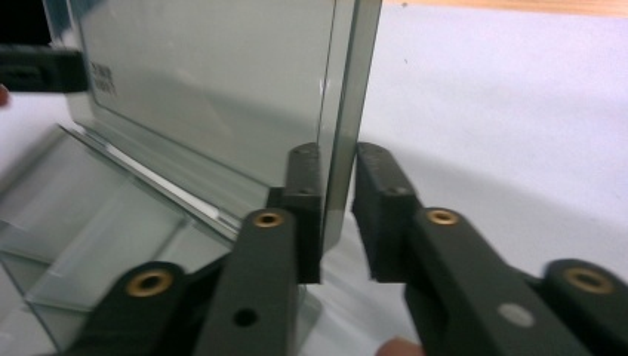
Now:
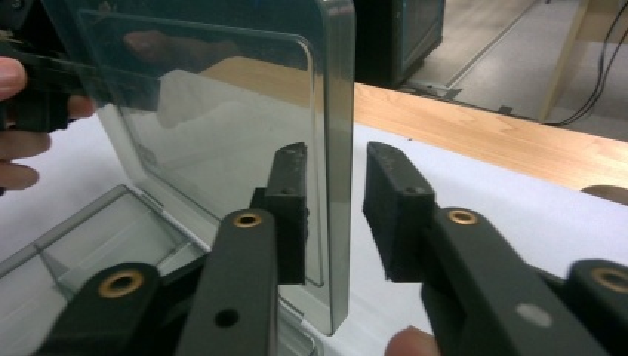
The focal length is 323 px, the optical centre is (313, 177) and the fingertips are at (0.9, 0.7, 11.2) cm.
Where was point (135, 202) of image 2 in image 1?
[79, 146]
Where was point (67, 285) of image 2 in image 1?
[15, 252]
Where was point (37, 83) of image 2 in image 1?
out of view
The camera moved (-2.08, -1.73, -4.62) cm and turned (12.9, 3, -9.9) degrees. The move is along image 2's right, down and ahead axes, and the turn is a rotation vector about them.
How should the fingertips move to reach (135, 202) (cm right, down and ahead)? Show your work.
Match in image 1: (79, 146)
Lens distortion: small
Corrected for the turn = (79, 146) rotated by (-12.9, -3, 9.9) degrees = (58, 176)
Disparity in x = 58 - 135 = -77 px
Pixels from centre = 58 - 313 = -255 px
Depth = (focal length * move right - pixels from centre * move ahead) / disparity = (323 * (-2.08) - (-255) * (-4.62)) / (-77) = (-671.84 - 1178.1) / (-77) = -1849.94 / (-77) = 24.0 cm
Right of the camera = (x - centre x) * depth / focal length = (135 - 313) * 24.0 / 323 = -13.2 cm
Down from the camera = (y - centre y) * depth / focal length = (202 - 177) * 24.0 / 323 = 1.9 cm
Offset = (right, down, depth) - fingertips = (-13.2, 1.9, 24.0) - (0.9, 0.7, 11.2) = (-14.1, 1.2, 12.8) cm
Would closing now pinch that exact spot? no
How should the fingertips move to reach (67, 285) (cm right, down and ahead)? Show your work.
Match in image 1: (15, 252)
Lens distortion: small
Corrected for the turn = (15, 252) rotated by (-12.9, -3, 9.9) degrees = (-56, 278)
Disparity in x = -56 - 67 = -123 px
Pixels from centre = -56 - 313 = -369 px
Depth = (focal length * move right - pixels from centre * move ahead) / disparity = (323 * (-2.08) - (-369) * (-4.62)) / (-123) = (-671.84 - 1704.78) / (-123) = -2376.62 / (-123) = 19.3 cm
Right of the camera: about -14.9 cm
Down from the camera: about 6.5 cm
Offset = (right, down, depth) - fingertips = (-14.9, 6.5, 19.3) - (0.9, 0.7, 11.2) = (-15.8, 5.8, 8.1) cm
Would closing now pinch that exact spot? no
